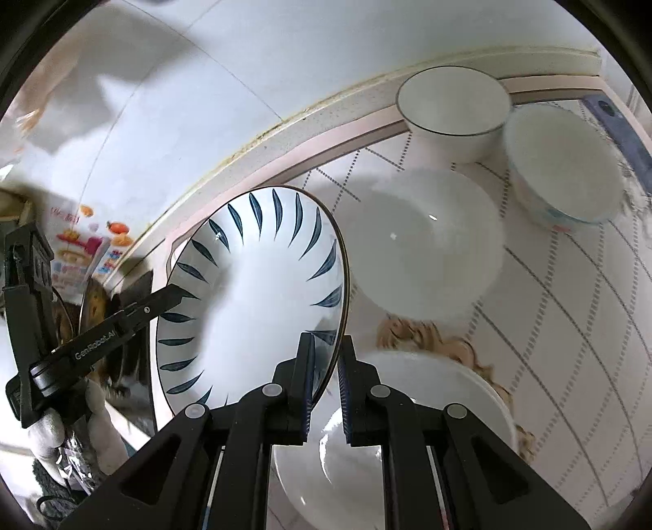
The distance between the lens and the spot at (216, 301) is 6.9 inches.
Measured in 3D, the distance from the spot at (224, 358) to the spot at (240, 361) is 0.6 inches.
From the viewpoint of this photo, the spot at (224, 358) is 6.3 inches away.
